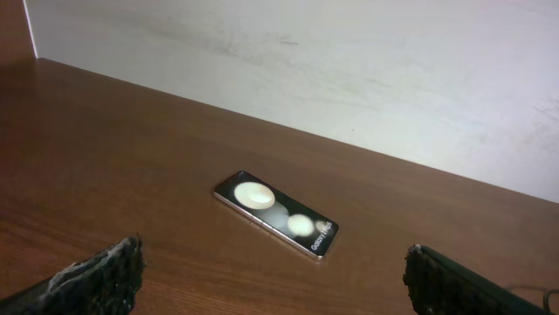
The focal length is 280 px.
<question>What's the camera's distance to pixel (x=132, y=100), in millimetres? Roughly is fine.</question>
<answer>548</answer>
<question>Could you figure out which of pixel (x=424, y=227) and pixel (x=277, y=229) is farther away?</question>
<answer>pixel (x=424, y=227)</answer>
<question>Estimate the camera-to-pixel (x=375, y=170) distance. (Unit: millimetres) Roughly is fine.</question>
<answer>561</answer>
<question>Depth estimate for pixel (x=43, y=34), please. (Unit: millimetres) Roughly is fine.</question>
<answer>572</answer>
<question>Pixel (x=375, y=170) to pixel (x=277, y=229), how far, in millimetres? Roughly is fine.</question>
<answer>296</answer>
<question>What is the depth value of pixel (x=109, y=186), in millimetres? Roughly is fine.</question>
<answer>341</answer>
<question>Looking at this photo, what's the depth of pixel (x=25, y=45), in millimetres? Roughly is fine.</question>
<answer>569</answer>
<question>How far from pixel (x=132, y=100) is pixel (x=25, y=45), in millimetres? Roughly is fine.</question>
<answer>256</answer>
